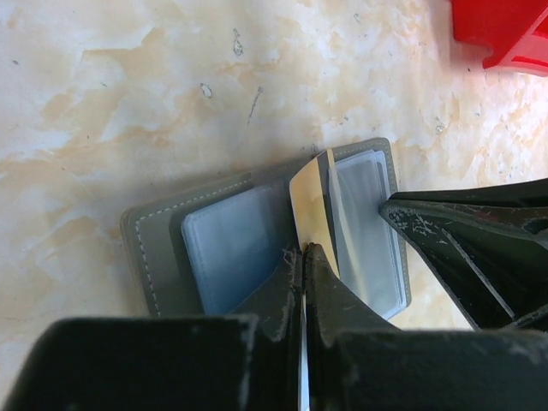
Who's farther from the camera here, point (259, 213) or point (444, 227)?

Point (444, 227)

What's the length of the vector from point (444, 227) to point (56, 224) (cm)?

15 centimetres

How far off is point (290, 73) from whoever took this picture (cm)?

17 centimetres

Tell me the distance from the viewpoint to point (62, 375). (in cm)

3 centimetres

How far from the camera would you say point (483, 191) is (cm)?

16 centimetres

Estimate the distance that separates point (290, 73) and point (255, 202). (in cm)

7 centimetres

